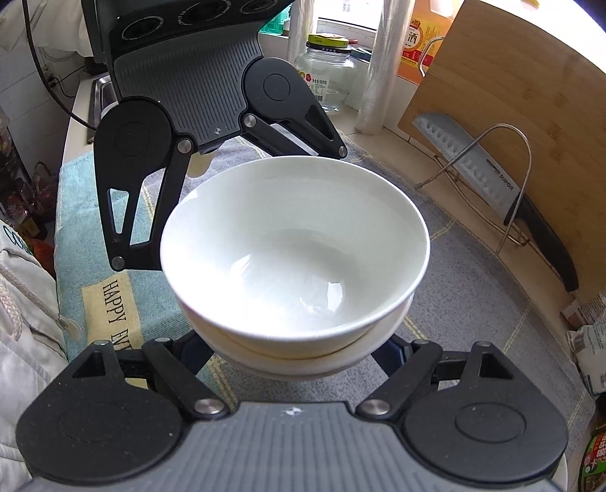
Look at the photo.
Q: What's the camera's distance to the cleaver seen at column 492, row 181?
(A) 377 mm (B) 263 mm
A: B
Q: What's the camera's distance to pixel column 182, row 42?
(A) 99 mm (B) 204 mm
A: A
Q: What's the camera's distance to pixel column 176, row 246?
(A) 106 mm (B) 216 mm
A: A
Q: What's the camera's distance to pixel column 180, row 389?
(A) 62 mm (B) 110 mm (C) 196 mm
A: A
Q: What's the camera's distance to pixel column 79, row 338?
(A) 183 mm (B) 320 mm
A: A
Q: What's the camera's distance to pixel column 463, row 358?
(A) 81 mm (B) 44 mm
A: A
